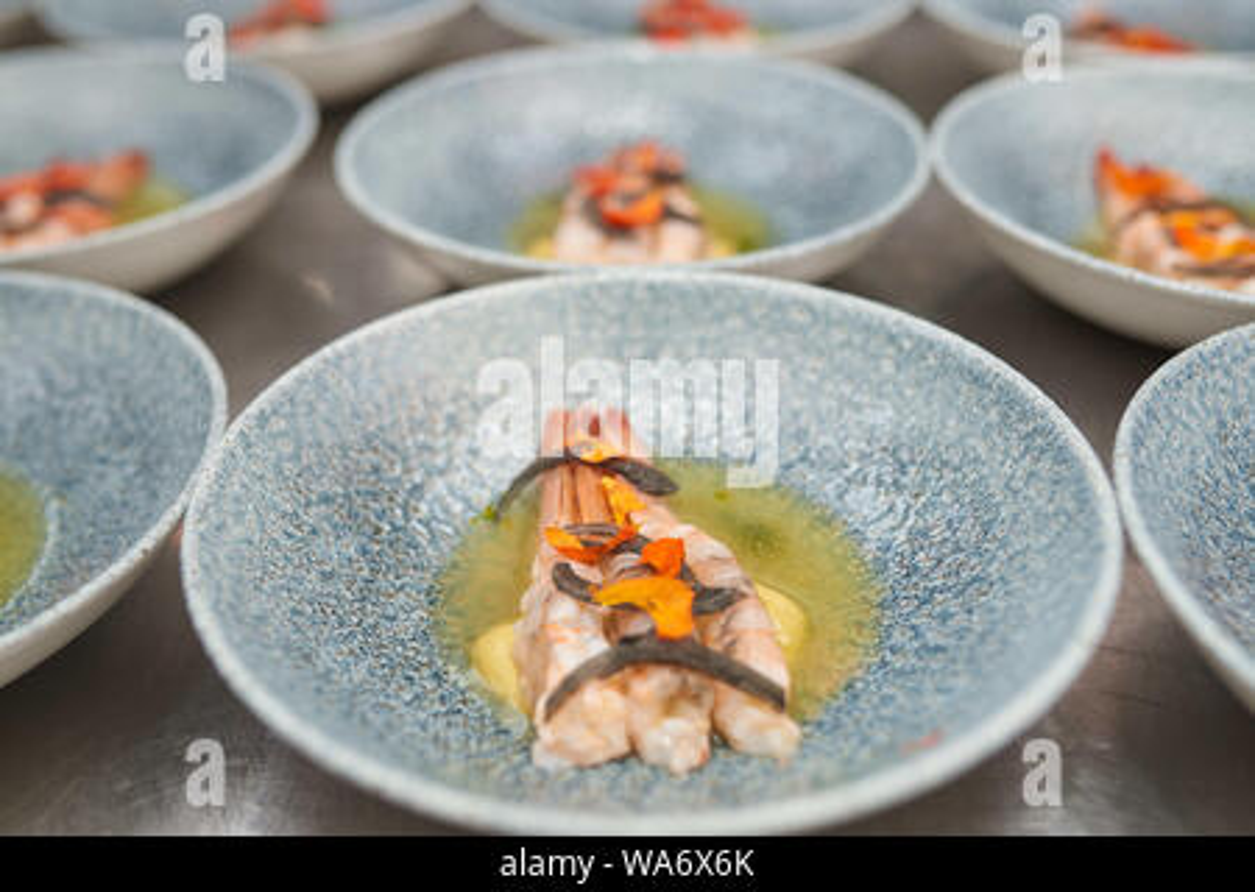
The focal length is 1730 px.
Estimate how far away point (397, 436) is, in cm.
49.7
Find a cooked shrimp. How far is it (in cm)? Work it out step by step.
Pixel: (651, 687)
Edge pixels: (573, 427), (687, 770)
Size in the image = sqrt((687 - 573)^2 + (770 - 427)^2) = 361 px
Actual size: about 8.3 cm
Distance = focal length * actual size / size in the image = 1730 * 8.3 / 361 = 39.8 cm
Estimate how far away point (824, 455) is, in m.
0.49
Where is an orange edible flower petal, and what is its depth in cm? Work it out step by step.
Pixel: (656, 603)
Edge pixels: (606, 586), (693, 620)
Size in the image = sqrt((693 - 606)^2 + (620 - 586)^2) = 93 px
Actual size: about 2.2 cm
Distance = focal length * actual size / size in the image = 1730 * 2.2 / 93 = 40.9 cm
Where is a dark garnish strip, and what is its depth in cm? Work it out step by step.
Pixel: (665, 659)
Edge pixels: (573, 670), (782, 689)
Size in the image = sqrt((782 - 573)^2 + (689 - 670)^2) = 210 px
Actual size: about 4.8 cm
Distance = focal length * actual size / size in the image = 1730 * 4.8 / 210 = 39.5 cm
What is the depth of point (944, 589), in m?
0.43
